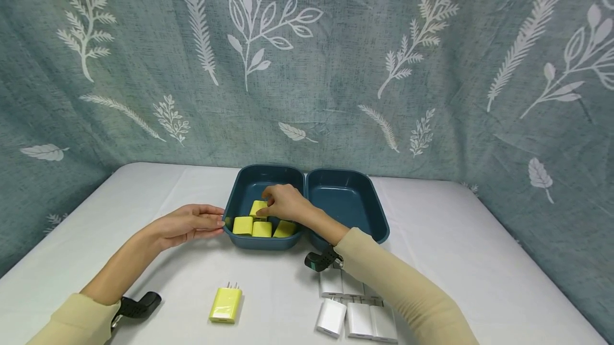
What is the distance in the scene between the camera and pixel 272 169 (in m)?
0.616

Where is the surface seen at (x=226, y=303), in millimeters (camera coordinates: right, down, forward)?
(-116, 231, 373)

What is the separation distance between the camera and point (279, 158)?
0.655m

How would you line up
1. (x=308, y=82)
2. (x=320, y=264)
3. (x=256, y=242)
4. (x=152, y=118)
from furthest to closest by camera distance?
(x=152, y=118) → (x=308, y=82) → (x=256, y=242) → (x=320, y=264)

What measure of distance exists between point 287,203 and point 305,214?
46 mm

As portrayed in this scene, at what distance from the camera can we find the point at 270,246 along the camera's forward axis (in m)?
0.464

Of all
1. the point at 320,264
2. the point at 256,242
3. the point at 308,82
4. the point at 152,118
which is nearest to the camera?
the point at 320,264

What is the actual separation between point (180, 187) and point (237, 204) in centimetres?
18.0

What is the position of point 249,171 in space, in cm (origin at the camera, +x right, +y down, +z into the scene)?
(-12.4, -0.1, 58.6)

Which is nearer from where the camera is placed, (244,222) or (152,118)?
(244,222)

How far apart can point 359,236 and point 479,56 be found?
430 millimetres

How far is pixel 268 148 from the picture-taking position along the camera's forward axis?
2.090 ft

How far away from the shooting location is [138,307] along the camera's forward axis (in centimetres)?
34.5

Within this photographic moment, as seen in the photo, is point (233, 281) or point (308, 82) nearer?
point (233, 281)

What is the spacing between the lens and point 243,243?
458 millimetres

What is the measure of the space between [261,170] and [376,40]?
1.287ft

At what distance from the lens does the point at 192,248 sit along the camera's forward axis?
468mm

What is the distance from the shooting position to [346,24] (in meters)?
0.427

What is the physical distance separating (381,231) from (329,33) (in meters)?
0.437

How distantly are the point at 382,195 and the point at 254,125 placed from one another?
40.1cm

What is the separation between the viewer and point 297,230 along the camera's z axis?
18.85 inches

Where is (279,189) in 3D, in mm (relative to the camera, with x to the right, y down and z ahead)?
(-40, 38, 459)

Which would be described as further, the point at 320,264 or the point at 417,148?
the point at 417,148
